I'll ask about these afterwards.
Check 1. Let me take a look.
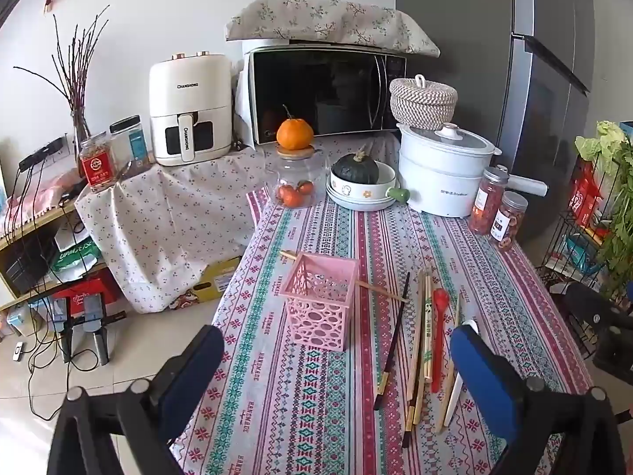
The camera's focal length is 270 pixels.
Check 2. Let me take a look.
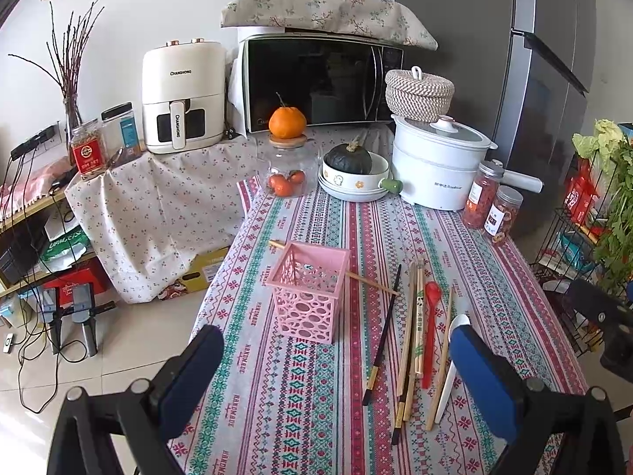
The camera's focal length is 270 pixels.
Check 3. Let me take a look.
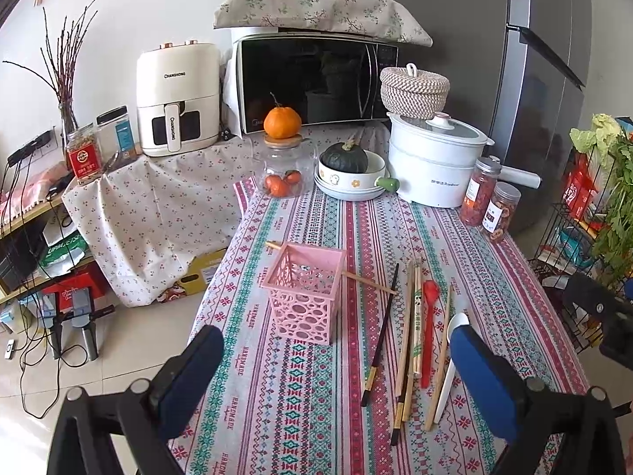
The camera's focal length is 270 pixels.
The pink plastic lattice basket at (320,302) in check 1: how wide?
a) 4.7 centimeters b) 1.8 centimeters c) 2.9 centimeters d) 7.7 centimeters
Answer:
d
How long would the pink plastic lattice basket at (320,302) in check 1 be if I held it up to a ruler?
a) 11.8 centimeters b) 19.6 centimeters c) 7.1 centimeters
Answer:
a
